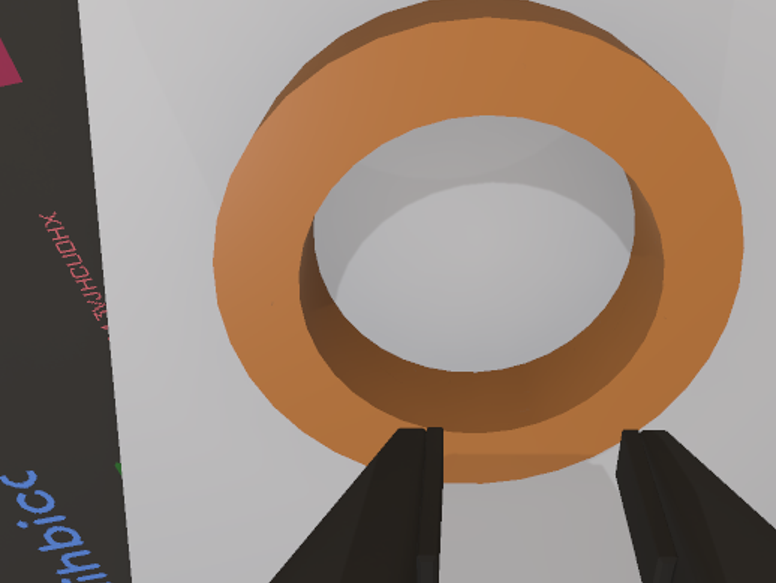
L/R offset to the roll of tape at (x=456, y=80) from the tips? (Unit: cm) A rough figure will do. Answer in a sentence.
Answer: In the left-right direction, the roll of tape is displaced from the claw by 1 cm to the left.
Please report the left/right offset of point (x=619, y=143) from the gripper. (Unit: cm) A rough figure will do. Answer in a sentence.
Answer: The side-to-side move that centers the gripper on point (x=619, y=143) is 2 cm to the right.
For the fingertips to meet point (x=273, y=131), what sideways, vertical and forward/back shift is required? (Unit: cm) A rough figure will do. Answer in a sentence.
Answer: In gripper coordinates, the offset from the fingertips to point (x=273, y=131) is 4 cm to the left, 3 cm up and 5 cm forward.
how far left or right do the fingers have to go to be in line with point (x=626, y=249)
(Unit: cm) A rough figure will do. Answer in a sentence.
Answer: The arm's lateral step to align the jaws with point (x=626, y=249) is 3 cm to the right.
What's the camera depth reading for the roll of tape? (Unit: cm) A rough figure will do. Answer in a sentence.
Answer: From the viewpoint of this photo, the roll of tape is 13 cm away.
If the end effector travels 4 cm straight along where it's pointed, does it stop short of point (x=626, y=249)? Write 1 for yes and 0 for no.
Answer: 1
